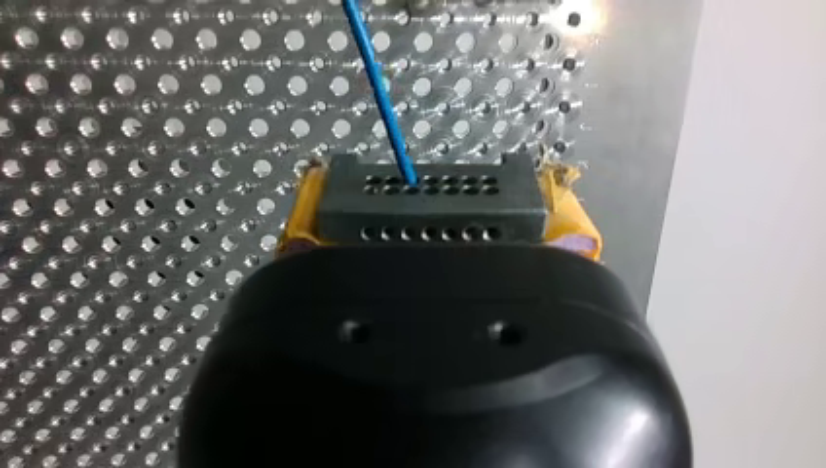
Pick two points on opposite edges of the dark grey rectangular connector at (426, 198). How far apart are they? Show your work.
Physical size: about 4.2 cm
Edge pixels: (322, 198), (542, 198)
Apparent size = 542 - 322 = 220 px
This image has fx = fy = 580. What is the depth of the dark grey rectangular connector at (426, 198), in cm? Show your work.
Depth = focal length * physical size / apparent size = 580 * 4.2 / 220 = 11.1 cm
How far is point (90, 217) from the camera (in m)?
0.298
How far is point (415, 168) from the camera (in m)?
0.120
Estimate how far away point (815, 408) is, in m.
0.385
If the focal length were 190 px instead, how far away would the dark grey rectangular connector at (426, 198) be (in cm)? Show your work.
Depth = focal length * physical size / apparent size = 190 * 4.2 / 220 = 3.6 cm
